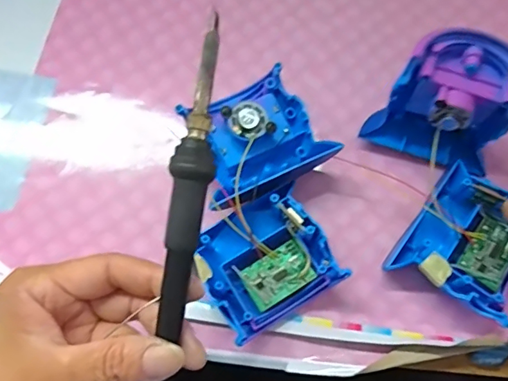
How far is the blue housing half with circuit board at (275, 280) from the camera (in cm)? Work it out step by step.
Edge pixels: (210, 303), (323, 231)
True size ≈ 8.9 cm
Apparent size = √((323 − 210)² + (303 − 231)²) = 134 px
Focal length ≈ 490 px
Depth = focal length × true size ÷ apparent size = 490 × 8.9 ÷ 134 = 32.5 cm
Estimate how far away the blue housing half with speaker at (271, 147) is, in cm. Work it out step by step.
Edge pixels: (210, 209), (324, 140)
True size ≈ 9.5 cm
Apparent size = √((324 − 210)² + (209 − 140)²) = 133 px
Depth = focal length × true size ÷ apparent size = 490 × 9.5 ÷ 133 = 35.0 cm
